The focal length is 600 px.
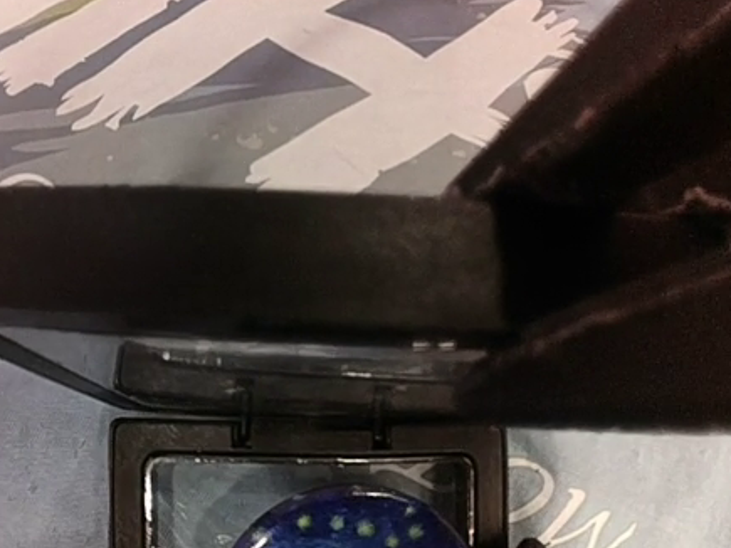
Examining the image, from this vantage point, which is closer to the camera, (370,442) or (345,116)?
(370,442)

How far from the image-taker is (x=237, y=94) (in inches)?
5.02

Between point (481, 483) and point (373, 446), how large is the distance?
0.019 metres

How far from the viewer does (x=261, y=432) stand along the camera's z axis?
3.59 inches

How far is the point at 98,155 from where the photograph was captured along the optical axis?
118 mm

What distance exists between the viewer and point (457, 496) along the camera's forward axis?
0.299ft

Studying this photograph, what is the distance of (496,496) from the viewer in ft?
0.299

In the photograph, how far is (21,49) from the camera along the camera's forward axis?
0.125 metres

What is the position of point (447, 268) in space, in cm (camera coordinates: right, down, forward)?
(0.6, 0.0, 4.1)

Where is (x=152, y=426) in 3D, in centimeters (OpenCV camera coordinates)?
(-3.4, 2.5, 9.0)

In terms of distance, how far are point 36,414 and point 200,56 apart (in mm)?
88

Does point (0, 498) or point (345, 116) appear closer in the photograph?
point (0, 498)

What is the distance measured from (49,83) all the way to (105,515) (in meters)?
0.099

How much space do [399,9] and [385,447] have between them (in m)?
0.109

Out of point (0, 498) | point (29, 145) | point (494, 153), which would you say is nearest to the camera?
point (494, 153)

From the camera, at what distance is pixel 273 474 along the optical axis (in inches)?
3.74

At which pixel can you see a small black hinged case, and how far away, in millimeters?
(128, 537), 85 millimeters

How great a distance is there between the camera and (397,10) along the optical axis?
5.65 inches
